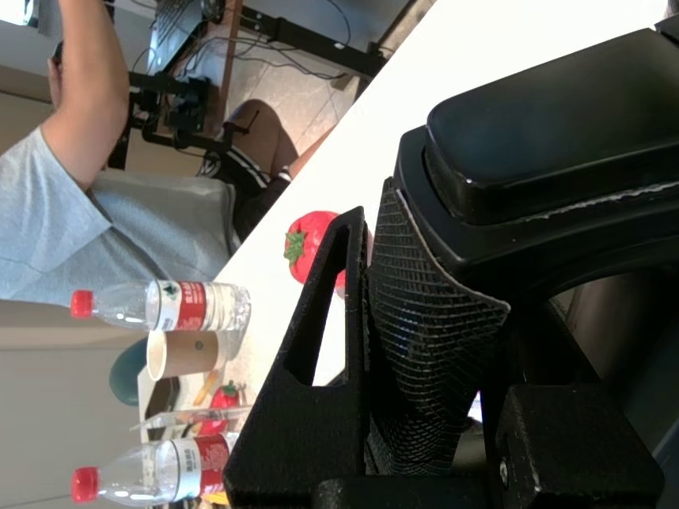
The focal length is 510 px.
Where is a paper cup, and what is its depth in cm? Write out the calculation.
Position in the image: (182, 352)
Edge pixels: (147, 357), (219, 344)
Span in the image = √((219 - 147)² + (357 - 344)²) = 73 px
True span ≈ 10.4 cm
Depth = focal length × true span / span in the image = 510 × 10.4 / 73 = 72.7 cm
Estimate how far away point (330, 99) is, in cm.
200.1
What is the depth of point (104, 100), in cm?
78.1
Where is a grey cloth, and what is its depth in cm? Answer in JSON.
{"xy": [27, 240], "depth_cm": 82.8}
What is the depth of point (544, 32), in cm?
34.4
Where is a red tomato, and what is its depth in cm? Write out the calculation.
Position in the image: (305, 233)
Edge pixels: (290, 269), (317, 212)
Span in the image = √((317 - 290)² + (269 - 212)²) = 63 px
True span ≈ 6.1 cm
Depth = focal length × true span / span in the image = 510 × 6.1 / 63 = 49.4 cm
